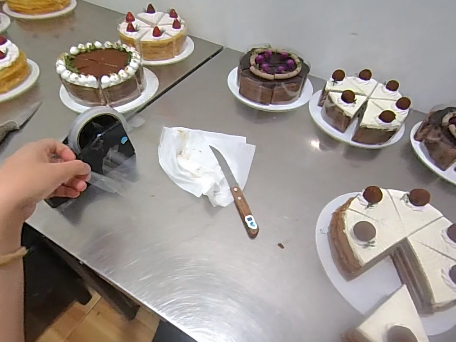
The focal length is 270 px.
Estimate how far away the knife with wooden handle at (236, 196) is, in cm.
46.0
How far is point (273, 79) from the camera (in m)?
0.604
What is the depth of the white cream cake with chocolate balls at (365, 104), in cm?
58.0
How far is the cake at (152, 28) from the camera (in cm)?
72.7
